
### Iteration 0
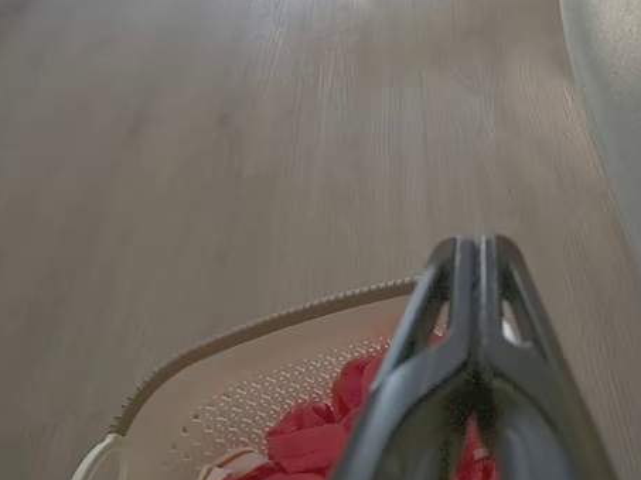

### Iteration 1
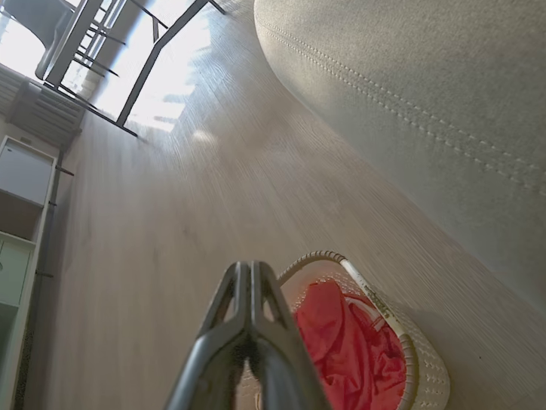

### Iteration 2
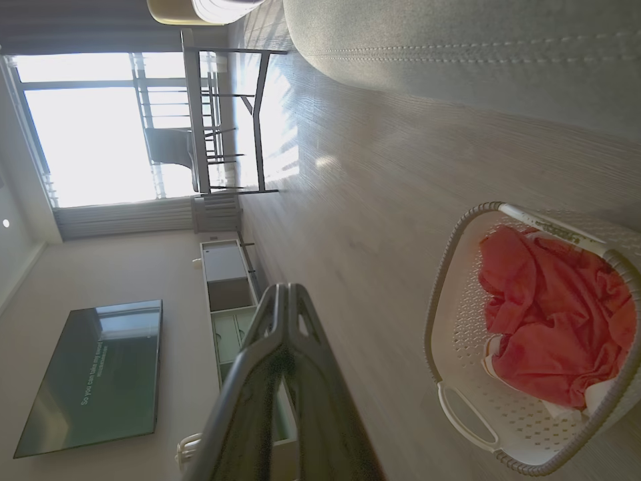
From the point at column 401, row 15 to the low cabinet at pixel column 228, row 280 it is 235.1 cm.
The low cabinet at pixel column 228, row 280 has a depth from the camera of 239.5 cm.
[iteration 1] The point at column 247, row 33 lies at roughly 124.9 cm from the camera.
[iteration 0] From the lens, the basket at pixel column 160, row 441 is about 54.4 cm away.
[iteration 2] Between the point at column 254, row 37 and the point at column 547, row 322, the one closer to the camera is the point at column 547, row 322.
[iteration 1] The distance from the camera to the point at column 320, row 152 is 76.8 cm.
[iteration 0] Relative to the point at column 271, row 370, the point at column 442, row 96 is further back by 33.2 cm.
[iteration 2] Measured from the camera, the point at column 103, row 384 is 190.1 cm away.
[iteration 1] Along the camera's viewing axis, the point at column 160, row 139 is 152.8 cm out.
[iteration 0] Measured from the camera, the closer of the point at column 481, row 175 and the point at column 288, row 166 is the point at column 481, row 175.
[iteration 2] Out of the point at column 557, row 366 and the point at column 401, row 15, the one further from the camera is the point at column 557, row 366.
